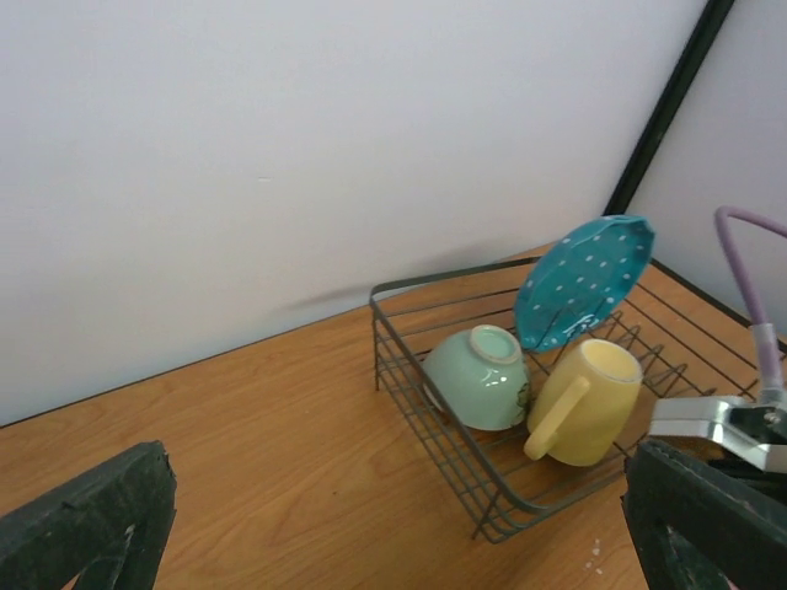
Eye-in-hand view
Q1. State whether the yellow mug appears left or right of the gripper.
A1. Right

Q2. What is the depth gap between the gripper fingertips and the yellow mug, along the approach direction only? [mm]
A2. 269 millimetres

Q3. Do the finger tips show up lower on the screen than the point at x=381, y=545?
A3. No

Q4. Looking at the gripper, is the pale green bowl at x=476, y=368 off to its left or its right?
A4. Right

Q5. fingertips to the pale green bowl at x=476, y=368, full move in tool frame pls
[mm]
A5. Right: 78 millimetres; down: 183 millimetres; forward: 318 millimetres

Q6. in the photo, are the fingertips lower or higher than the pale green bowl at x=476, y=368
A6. Lower

